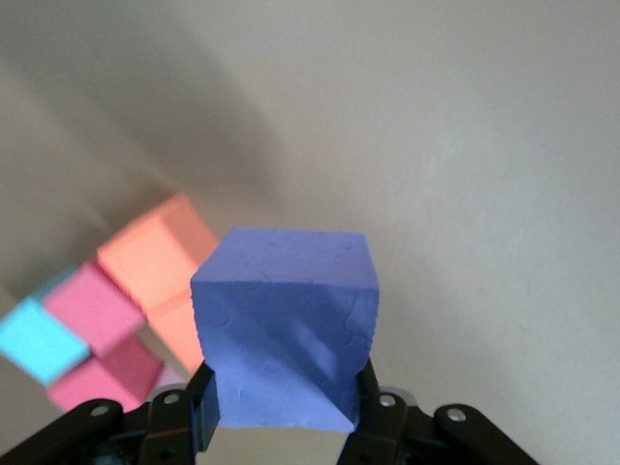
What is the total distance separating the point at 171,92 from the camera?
286 millimetres

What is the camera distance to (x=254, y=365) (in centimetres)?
13.0

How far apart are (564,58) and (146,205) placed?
0.348m

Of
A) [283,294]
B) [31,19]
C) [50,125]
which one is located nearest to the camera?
[283,294]

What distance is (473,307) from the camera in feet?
1.178

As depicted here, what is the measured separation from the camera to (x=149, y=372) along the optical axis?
0.364 m

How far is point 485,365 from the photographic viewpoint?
38.6cm

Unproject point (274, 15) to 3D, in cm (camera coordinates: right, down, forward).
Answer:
(-2.7, -15.7, 26.6)

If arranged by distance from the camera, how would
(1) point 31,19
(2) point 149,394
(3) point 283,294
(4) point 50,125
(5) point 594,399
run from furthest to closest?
(5) point 594,399
(2) point 149,394
(4) point 50,125
(1) point 31,19
(3) point 283,294

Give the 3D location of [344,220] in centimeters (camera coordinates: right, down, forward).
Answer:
(2.7, -1.4, 32.5)

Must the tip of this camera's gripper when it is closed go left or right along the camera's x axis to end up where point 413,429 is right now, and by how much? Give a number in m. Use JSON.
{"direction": "right", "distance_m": 0.039}

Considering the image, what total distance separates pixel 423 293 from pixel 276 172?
17.6cm

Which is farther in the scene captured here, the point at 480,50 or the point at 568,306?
the point at 568,306

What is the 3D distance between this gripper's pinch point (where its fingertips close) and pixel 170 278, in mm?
155

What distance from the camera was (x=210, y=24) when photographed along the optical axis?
26.8 centimetres

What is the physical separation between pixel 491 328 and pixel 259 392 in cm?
30.7

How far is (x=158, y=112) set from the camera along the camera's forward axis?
0.958ft

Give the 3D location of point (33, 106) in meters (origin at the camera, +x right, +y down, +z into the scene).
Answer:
(-0.218, -0.102, 0.290)

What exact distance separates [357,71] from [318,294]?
215 millimetres

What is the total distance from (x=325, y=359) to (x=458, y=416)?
1.76 inches

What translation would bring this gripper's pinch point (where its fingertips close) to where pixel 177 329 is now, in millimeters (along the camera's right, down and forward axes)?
(-98, 12, 134)

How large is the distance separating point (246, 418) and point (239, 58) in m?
0.244

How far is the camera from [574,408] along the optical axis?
408 mm

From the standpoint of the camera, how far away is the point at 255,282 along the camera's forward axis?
0.391 feet

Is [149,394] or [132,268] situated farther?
[149,394]

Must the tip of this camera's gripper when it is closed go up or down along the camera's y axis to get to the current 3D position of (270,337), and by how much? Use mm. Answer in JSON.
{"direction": "up", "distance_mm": 28}

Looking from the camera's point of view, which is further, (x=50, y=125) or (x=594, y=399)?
(x=594, y=399)
